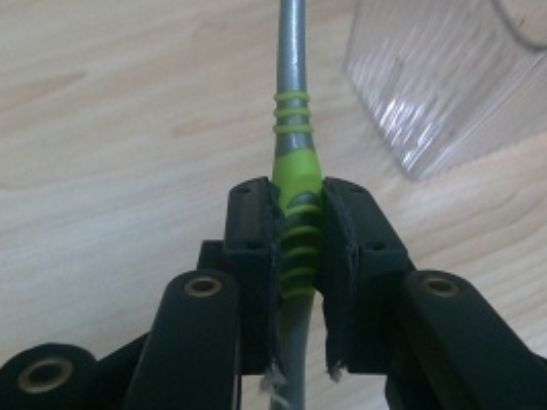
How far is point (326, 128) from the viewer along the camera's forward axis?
23.8 cm

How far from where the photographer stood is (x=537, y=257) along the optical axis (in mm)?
219

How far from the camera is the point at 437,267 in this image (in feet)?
0.703

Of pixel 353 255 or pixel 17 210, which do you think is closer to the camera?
pixel 353 255

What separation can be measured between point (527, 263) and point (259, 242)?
186 millimetres

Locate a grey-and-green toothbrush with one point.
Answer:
[293,111]

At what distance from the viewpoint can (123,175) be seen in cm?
22.2

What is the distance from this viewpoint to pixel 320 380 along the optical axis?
19.4 centimetres

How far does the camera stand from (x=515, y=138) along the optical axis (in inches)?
9.07

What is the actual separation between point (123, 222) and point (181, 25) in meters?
0.122

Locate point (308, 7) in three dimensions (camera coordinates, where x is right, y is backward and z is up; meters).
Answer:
(0.020, -0.264, 0.118)

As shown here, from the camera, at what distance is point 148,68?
0.802 ft

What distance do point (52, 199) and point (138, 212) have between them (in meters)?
0.044

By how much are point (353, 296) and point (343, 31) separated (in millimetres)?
216

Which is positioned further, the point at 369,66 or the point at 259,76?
the point at 259,76

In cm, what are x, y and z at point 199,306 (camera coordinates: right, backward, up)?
(-1.1, -6.8, -1.6)

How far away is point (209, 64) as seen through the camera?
9.74 inches

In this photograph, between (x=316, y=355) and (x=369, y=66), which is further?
(x=369, y=66)
